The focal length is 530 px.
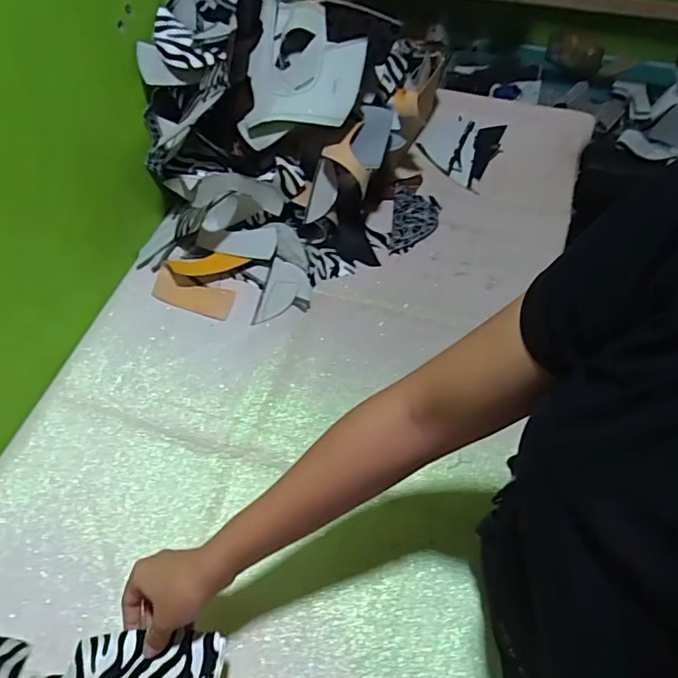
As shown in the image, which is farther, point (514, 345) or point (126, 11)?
point (126, 11)

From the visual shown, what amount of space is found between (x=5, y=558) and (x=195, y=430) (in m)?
0.236

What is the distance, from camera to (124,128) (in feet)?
2.426

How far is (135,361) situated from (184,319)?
0.089 m

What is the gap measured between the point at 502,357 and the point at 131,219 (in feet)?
2.110

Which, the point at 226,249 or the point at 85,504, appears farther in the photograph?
the point at 226,249

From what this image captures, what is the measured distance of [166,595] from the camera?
16.95 inches

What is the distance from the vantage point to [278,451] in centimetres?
63.2

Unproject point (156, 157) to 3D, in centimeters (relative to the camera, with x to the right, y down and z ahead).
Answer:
(-26.2, -26.1, 75.8)

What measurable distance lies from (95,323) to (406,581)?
52.3cm

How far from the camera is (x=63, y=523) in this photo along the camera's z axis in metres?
0.593

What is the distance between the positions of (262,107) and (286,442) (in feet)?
1.409

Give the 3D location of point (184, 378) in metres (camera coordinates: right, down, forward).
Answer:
(-0.201, 0.052, 0.688)

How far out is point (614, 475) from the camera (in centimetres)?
23.1

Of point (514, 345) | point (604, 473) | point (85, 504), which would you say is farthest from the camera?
point (85, 504)

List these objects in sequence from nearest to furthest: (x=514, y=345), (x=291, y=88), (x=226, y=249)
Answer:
(x=514, y=345)
(x=291, y=88)
(x=226, y=249)

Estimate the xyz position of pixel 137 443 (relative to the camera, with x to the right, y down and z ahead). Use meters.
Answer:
(-0.244, 0.127, 0.640)

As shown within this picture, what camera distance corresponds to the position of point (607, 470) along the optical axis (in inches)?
9.24

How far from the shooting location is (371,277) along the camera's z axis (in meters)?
0.769

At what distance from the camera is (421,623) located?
0.529 m

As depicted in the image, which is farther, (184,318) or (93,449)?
(184,318)

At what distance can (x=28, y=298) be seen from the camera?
641 millimetres

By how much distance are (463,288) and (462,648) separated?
44.6cm
